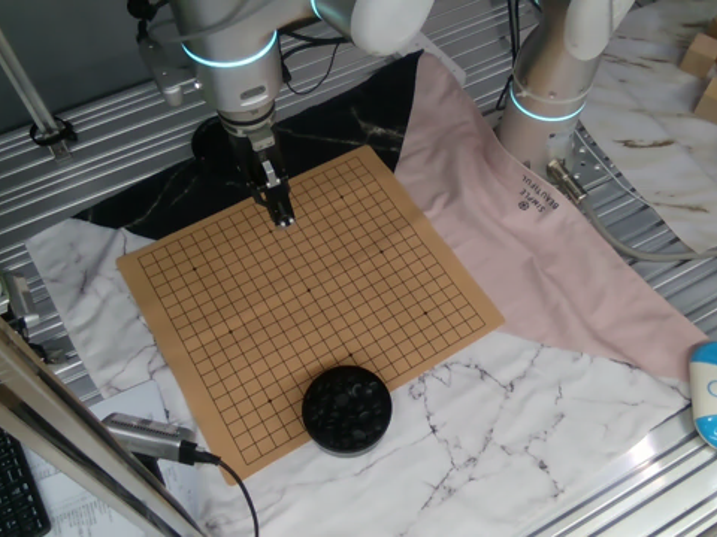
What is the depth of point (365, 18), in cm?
64.0
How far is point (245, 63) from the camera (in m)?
0.721
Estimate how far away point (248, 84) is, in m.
0.737
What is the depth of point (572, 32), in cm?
94.3
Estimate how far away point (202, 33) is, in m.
0.671
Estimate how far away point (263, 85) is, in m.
0.752
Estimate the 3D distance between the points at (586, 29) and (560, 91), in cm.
13.0
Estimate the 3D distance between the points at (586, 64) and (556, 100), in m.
0.074
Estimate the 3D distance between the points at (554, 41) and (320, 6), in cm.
43.7
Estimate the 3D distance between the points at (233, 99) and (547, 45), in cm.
49.0
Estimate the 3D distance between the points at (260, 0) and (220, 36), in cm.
5.3
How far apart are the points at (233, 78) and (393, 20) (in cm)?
18.5
